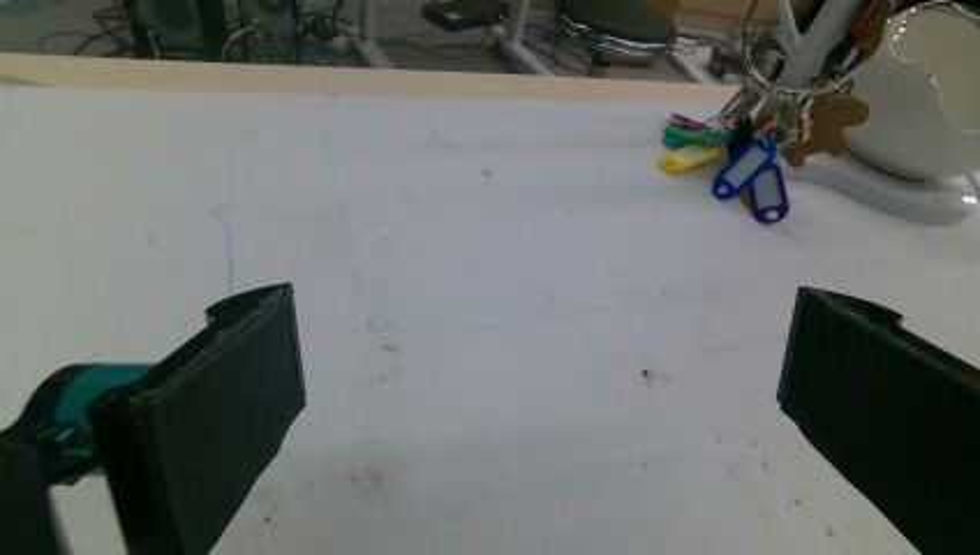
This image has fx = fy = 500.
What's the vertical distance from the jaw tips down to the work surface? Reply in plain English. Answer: The tips are 95 mm up.
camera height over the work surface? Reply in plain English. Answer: The camera is at 178 mm.
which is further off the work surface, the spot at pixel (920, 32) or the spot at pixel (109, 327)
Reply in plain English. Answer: The spot at pixel (920, 32) is higher.
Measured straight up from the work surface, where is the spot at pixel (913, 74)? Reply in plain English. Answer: Its height is 86 mm.
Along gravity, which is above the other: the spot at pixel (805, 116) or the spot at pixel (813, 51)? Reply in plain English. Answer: The spot at pixel (813, 51) is higher.
